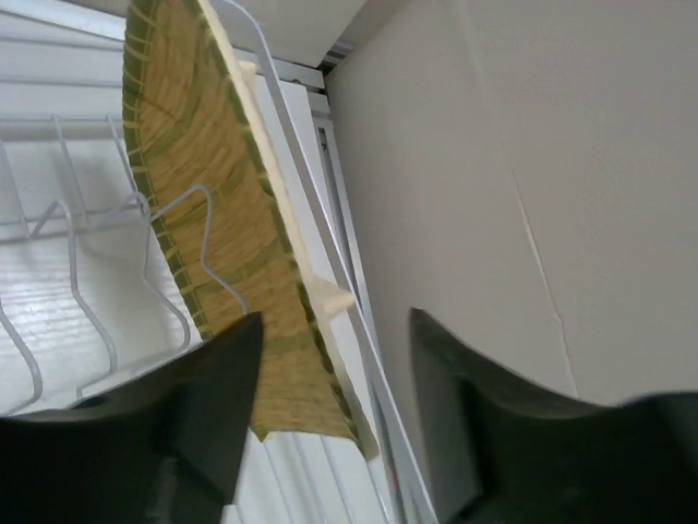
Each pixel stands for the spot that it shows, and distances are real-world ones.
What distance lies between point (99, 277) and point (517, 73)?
1.037ft

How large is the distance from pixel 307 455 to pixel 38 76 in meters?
0.318

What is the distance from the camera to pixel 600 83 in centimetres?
26.4

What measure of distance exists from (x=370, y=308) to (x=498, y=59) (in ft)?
0.760

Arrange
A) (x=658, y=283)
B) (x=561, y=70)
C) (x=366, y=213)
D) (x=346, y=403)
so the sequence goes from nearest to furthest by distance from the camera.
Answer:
(x=346, y=403)
(x=658, y=283)
(x=561, y=70)
(x=366, y=213)

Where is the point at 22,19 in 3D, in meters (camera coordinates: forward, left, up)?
(0.283, 0.218, 0.163)

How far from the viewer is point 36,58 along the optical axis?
0.922 ft

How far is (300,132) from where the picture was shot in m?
0.401

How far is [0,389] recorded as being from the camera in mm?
225

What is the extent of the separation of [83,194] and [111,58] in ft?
0.369

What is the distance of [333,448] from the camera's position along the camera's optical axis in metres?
0.334

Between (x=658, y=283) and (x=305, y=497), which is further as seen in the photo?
(x=305, y=497)

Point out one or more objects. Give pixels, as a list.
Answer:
- square plate [207,218]

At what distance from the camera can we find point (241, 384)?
0.118 metres

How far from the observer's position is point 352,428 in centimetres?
15.6

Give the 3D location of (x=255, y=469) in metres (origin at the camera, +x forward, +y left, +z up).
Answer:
(0.294, 0.066, -0.140)

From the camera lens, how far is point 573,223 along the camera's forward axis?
28.5cm

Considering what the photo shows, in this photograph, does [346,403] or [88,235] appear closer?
[346,403]
